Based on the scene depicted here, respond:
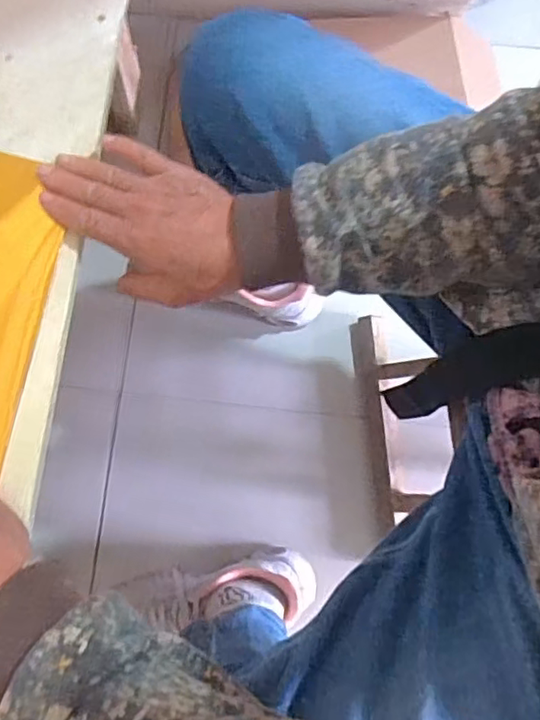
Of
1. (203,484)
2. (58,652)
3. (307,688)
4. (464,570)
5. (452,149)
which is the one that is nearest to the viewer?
(58,652)

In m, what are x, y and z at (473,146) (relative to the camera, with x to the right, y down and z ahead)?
(0.110, -0.118, 0.320)

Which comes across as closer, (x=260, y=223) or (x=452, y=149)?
(x=452, y=149)

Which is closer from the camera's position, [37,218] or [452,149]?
[452,149]

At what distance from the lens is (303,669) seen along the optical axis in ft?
1.253

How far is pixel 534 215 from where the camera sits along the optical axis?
32.2 centimetres

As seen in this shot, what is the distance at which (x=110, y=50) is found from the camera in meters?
0.422

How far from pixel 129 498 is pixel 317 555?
0.248 meters

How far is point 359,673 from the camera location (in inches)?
14.86

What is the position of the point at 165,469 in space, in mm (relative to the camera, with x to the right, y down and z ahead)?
(-141, 139, 817)

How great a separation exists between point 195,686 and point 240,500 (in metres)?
0.510

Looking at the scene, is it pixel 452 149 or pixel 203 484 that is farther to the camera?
pixel 203 484

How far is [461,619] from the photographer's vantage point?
0.401m

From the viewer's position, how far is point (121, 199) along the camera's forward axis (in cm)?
38.9

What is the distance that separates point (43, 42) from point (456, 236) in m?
0.345

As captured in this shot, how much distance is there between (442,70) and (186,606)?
2.844 ft

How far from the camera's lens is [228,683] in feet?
1.080

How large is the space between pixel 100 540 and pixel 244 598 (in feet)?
0.708

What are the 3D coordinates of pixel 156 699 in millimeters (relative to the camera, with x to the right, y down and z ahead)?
(-50, 144, 282)

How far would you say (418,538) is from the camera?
443 millimetres

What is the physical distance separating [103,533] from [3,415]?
16.79 inches

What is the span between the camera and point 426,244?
0.350 metres

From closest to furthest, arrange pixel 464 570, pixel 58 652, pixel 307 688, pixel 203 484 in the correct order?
pixel 58 652 < pixel 307 688 < pixel 464 570 < pixel 203 484
